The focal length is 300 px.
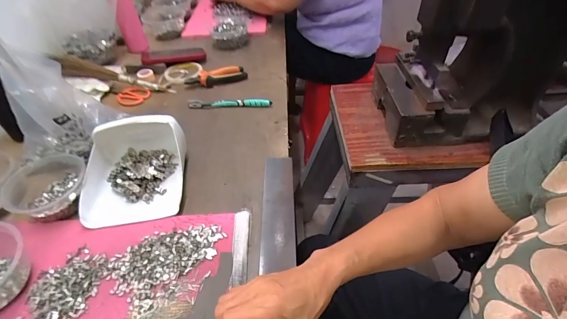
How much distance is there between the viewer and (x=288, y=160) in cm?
54.0

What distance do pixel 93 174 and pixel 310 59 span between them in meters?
0.891

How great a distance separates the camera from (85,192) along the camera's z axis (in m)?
0.471

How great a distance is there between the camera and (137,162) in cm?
52.6

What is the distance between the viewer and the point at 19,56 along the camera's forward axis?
1.570 ft

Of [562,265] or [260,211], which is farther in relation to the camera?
[260,211]

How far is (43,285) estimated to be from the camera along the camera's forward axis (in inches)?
15.22

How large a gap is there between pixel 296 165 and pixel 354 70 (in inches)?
21.96

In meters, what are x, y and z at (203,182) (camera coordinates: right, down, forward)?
(-0.137, 0.039, 0.523)

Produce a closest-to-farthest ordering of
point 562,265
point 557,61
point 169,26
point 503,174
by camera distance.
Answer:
1. point 562,265
2. point 503,174
3. point 557,61
4. point 169,26

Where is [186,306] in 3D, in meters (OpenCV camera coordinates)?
(-0.116, 0.177, 0.367)

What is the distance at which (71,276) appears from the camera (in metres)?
0.389

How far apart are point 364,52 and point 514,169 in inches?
35.88

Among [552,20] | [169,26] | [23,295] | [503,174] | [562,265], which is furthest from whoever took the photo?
[169,26]

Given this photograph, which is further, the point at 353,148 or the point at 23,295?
the point at 353,148

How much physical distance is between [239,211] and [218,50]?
59.9cm

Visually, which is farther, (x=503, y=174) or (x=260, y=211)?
(x=260, y=211)

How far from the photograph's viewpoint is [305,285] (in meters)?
0.316

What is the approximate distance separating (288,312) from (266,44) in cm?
80.6

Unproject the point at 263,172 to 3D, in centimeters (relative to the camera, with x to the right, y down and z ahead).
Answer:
(-3.6, 2.3, 54.0)

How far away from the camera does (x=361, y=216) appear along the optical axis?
68.5 cm

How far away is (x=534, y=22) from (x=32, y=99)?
791mm

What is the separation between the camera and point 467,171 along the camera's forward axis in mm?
594
